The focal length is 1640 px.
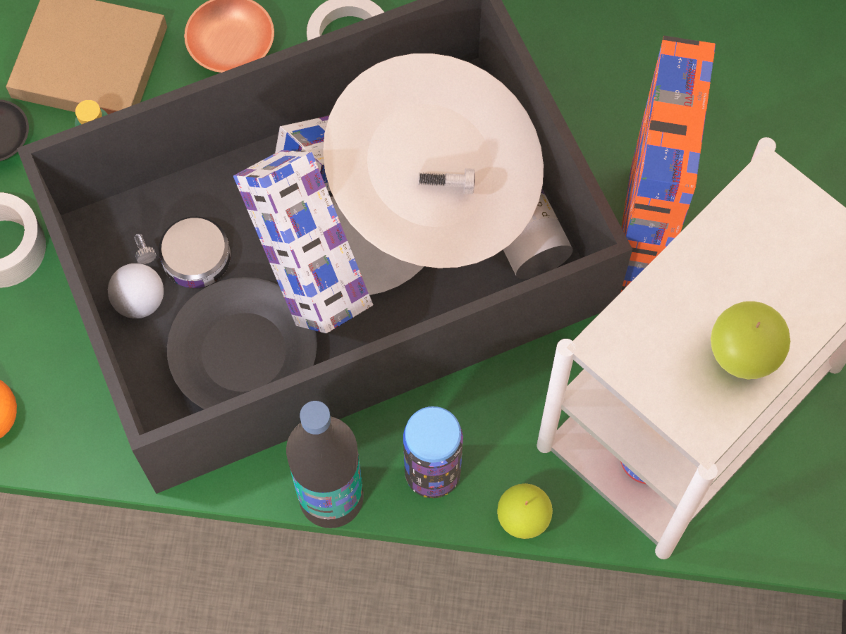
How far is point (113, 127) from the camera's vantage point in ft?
6.336

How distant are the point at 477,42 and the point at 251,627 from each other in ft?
3.590

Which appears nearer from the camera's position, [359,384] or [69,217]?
[359,384]

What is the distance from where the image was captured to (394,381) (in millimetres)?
1925

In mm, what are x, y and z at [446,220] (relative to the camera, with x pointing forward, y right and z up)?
(1934, 28, 113)

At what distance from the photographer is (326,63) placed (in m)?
2.001

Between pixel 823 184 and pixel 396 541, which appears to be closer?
pixel 396 541

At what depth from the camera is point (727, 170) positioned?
6.847ft

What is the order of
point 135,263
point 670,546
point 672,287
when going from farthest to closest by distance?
point 135,263 > point 670,546 > point 672,287

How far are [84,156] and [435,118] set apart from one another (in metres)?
0.421

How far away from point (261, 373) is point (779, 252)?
0.646m

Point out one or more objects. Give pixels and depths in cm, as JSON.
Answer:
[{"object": "jar", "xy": [433, 452], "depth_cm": 178.8}, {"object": "bottle", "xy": [325, 467], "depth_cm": 172.4}]

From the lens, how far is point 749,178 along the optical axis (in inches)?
67.70

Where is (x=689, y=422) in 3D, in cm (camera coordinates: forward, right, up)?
(162.0, 26.2, -10.4)

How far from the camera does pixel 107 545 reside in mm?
2740

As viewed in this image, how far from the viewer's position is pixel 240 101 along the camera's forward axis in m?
1.999

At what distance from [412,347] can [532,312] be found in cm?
15.7

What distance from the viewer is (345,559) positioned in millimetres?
2730
